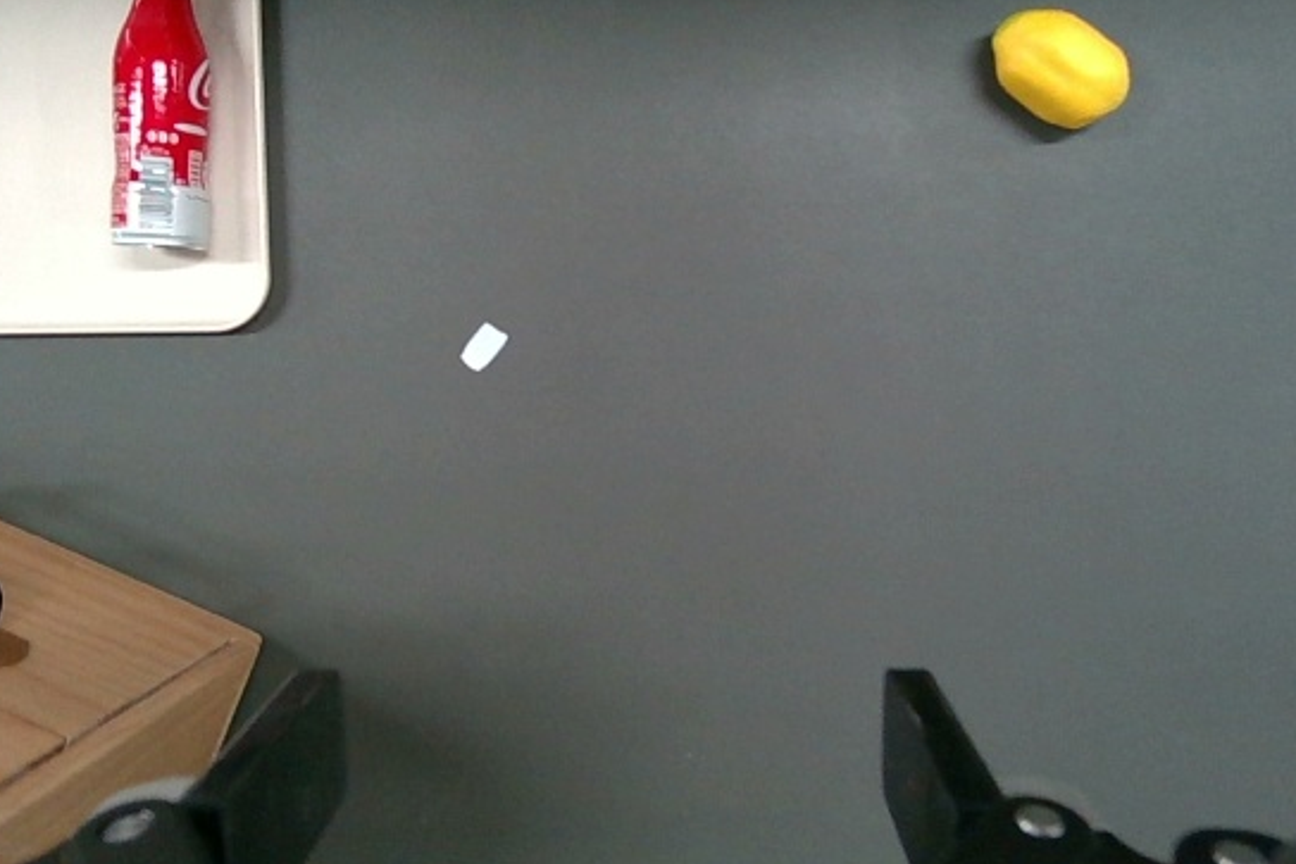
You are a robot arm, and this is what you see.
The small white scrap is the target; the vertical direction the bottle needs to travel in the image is down.
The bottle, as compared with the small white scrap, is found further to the left in the image.
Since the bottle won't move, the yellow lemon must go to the left in the image to meet it.
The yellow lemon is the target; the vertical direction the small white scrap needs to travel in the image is up.
